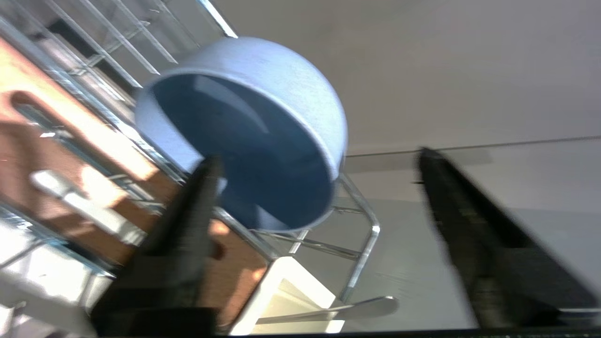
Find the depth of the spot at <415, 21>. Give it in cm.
About 22.0 centimetres.
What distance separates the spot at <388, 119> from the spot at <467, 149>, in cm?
About 8.2 centimetres.
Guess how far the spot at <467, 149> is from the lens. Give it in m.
About 0.295 metres.
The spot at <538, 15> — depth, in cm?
About 18.3 centimetres.
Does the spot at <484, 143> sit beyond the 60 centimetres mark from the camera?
No.
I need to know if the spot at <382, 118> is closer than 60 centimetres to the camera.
Yes.
